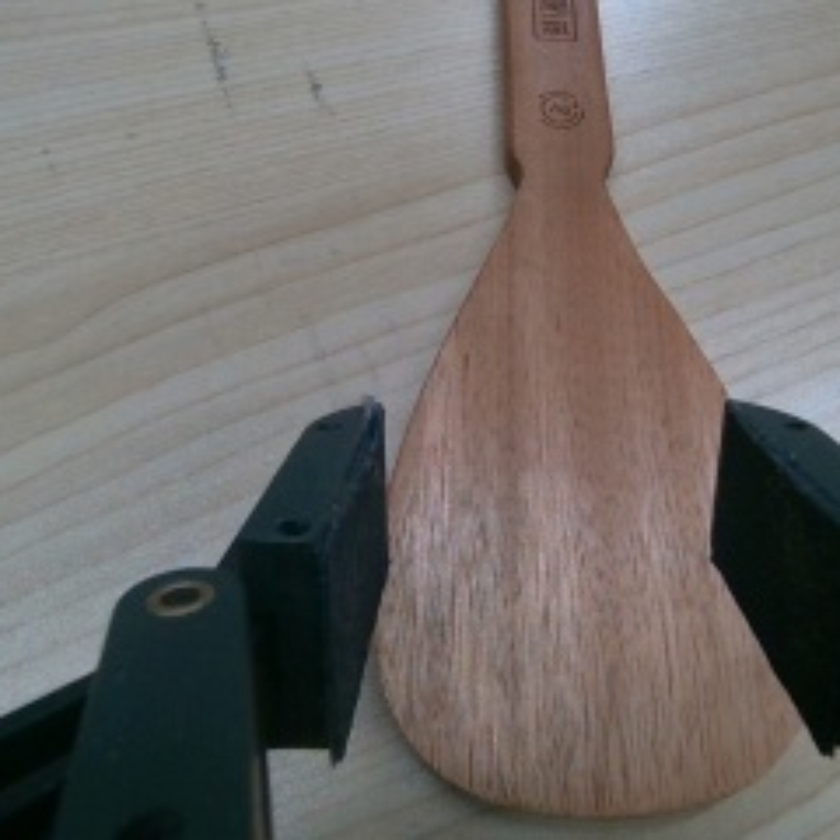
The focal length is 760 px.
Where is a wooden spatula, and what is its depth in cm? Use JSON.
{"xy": [589, 701], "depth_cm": 12.4}
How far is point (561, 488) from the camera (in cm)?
13.9
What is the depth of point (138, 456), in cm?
14.5
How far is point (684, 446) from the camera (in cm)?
14.4
